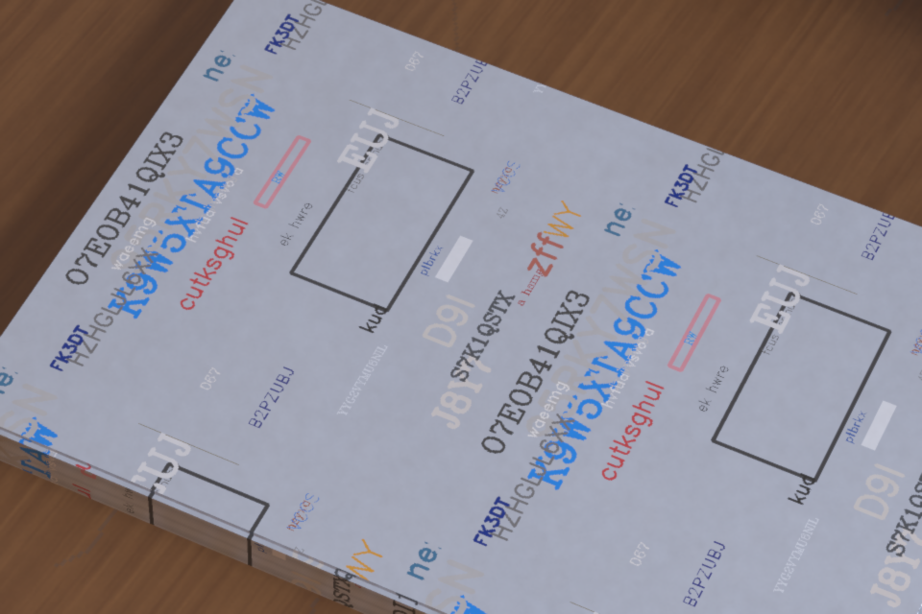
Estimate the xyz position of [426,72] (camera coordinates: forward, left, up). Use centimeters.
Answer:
(70.0, 0.7, 4.7)

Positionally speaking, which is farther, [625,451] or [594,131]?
[594,131]

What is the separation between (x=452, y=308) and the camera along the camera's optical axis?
66.5cm

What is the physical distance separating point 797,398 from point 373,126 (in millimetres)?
103

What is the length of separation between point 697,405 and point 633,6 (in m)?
0.109

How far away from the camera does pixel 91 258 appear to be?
0.670 m

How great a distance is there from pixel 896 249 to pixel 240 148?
12.9cm

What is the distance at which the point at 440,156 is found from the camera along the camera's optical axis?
687 millimetres

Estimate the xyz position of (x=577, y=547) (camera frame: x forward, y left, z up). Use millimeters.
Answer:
(633, -21, -43)

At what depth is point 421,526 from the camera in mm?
635

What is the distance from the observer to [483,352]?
0.659m

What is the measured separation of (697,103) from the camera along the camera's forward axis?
27.96 inches

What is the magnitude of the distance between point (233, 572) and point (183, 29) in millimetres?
132

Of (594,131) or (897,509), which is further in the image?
(594,131)

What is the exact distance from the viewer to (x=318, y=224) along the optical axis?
0.676m

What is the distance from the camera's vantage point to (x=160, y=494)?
638mm

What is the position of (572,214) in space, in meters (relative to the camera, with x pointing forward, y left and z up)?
(0.679, -0.022, 0.018)

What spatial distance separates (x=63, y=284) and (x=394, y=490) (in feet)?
0.256

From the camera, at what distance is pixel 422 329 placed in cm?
66.2
